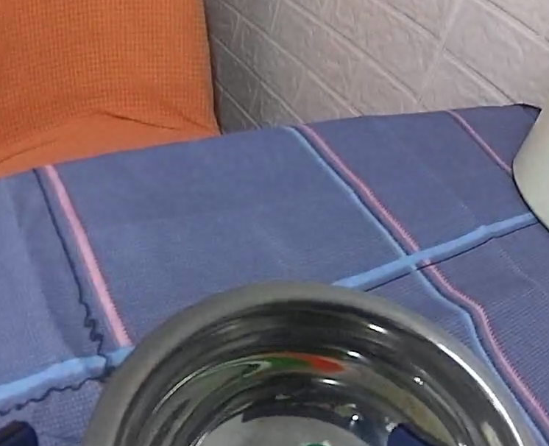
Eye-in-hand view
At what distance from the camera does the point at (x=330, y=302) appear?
approximately 18 centimeters

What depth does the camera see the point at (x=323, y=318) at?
approximately 18 centimeters

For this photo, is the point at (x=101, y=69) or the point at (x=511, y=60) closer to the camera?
the point at (x=511, y=60)

